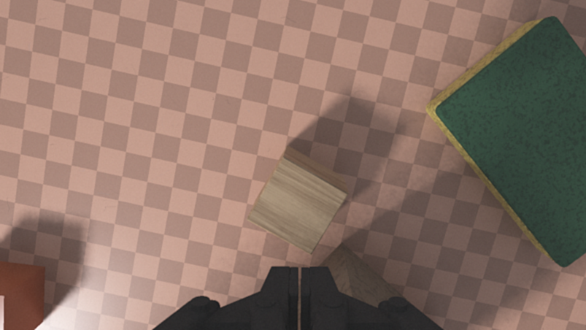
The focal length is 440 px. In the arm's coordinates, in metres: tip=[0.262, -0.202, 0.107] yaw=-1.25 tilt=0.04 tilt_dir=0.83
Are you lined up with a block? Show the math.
Block: pixel (298, 200)
Where the gripper would land: (303, 217)
Error right in the image ≈ -0.003 m
Error up in the image ≈ 0.008 m
Image right, in the arm's axes = (cos(yaw), sin(yaw)) = (cos(-1.25), sin(-1.25)) = (0.315, -0.949)
Image up, in the arm's axes = (-sin(yaw), cos(yaw)) = (0.949, 0.315)
Move = error right × image right + error up × image up = -0.003 × (0.315, -0.949) + 0.008 × (0.949, 0.315) = (0.007, 0.005) m
Goal = tip + move = (0.262, -0.202) + (0.007, 0.005) = (0.269, -0.197) m
Distance to move = √(0.007² + 0.005²) = 0.009 m
Lined up (within 0.02 m)? 0.009 < 0.02, so yes
